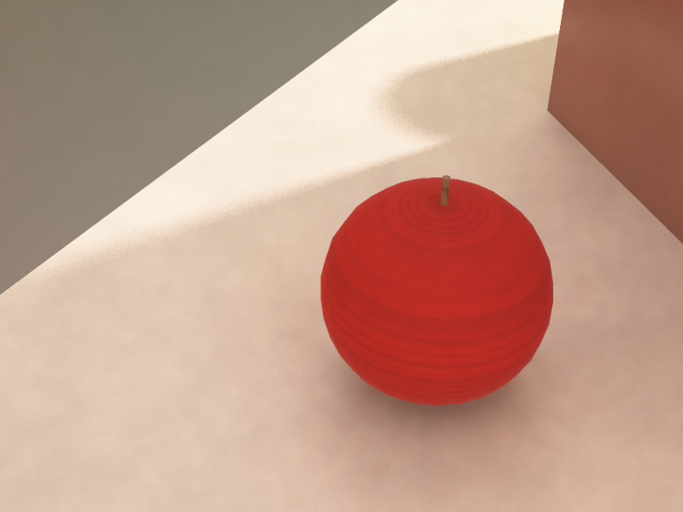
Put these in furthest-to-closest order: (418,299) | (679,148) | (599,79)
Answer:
(599,79) → (679,148) → (418,299)

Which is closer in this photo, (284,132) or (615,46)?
(615,46)

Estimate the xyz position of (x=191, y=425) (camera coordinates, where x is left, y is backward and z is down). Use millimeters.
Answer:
(51, -379, 57)

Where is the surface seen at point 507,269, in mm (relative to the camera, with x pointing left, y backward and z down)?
(-52, -349, 4)

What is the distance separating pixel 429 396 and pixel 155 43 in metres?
2.233

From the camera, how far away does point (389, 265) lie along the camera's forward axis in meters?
0.348

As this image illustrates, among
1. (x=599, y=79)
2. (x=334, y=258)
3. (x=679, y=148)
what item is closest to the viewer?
(x=334, y=258)

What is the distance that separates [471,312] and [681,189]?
15.8cm

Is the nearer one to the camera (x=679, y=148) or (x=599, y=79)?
(x=679, y=148)

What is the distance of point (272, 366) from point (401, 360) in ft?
0.223

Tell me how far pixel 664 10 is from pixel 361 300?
0.621ft

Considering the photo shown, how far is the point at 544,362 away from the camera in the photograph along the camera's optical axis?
407mm

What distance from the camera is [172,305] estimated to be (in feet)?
1.404

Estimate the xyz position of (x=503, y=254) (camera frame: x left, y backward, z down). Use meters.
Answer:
(-0.051, -0.349, 0.000)

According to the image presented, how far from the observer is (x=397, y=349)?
34.9 cm

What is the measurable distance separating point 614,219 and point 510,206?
123 millimetres

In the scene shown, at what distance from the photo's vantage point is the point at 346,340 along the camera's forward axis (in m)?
0.363

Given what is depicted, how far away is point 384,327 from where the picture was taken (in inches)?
13.71

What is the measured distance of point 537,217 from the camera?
0.478m

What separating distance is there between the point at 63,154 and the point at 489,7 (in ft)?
5.275

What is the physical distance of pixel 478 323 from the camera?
344mm

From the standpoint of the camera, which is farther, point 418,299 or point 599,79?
point 599,79

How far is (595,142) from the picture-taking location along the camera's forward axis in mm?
513
